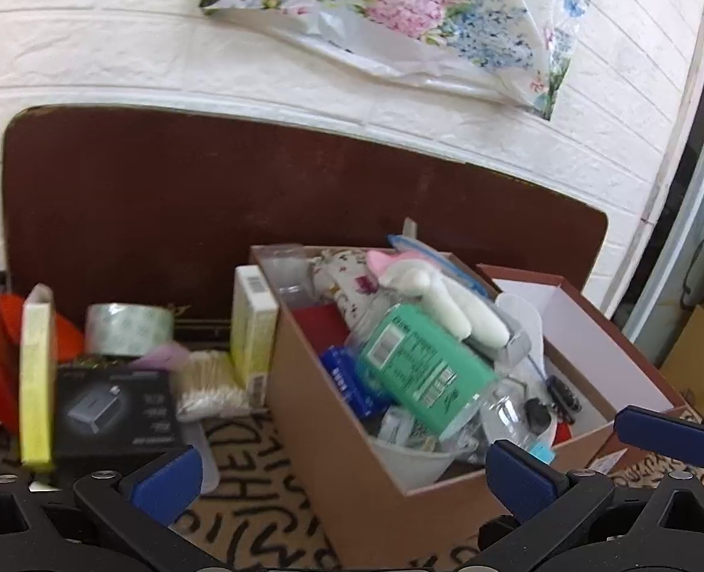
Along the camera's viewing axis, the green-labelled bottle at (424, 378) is 26.9 cm out.
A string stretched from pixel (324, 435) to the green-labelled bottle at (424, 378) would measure 8.9 cm.
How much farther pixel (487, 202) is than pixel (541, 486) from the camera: 47.8 cm.
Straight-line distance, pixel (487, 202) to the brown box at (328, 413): 39.3 cm.
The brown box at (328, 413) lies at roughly 29.6 cm from the camera.
